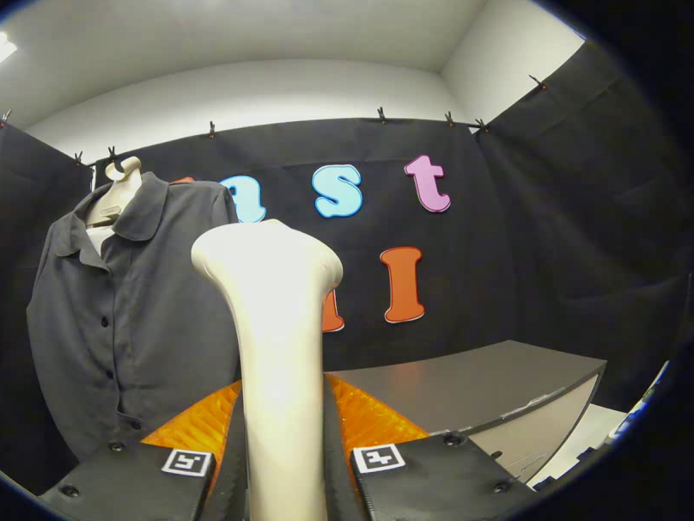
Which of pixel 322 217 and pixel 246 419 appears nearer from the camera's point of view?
pixel 246 419

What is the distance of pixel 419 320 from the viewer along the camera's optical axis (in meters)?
1.111

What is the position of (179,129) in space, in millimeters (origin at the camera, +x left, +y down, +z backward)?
(1297, -1262, -1763)

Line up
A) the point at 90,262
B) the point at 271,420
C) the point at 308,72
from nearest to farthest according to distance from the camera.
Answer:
the point at 271,420 → the point at 90,262 → the point at 308,72

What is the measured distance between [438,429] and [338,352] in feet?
2.662

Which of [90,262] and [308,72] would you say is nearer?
[90,262]

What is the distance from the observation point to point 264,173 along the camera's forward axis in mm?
1106

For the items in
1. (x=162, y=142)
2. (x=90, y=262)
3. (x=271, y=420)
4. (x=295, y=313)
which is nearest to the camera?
(x=271, y=420)

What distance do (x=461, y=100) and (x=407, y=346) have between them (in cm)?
246.0

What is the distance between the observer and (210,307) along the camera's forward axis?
33.2 cm

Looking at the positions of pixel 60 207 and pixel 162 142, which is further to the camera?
pixel 162 142

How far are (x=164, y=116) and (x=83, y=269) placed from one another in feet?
7.642

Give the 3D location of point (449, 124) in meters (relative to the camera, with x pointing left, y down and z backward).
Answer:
(-0.590, -0.811, -1.271)

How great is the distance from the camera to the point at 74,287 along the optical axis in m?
0.299

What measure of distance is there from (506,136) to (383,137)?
62.8 cm

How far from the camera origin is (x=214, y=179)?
42.31 inches

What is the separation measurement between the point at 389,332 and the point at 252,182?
0.897 meters

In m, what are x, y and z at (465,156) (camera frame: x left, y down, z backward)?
(-0.609, -0.570, -1.222)

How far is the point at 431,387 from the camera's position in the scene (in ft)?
1.382

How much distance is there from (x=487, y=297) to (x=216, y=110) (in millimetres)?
2419

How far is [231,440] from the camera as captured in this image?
0.242 ft

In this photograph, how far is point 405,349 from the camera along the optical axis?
1.093 metres

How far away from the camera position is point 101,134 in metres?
1.615
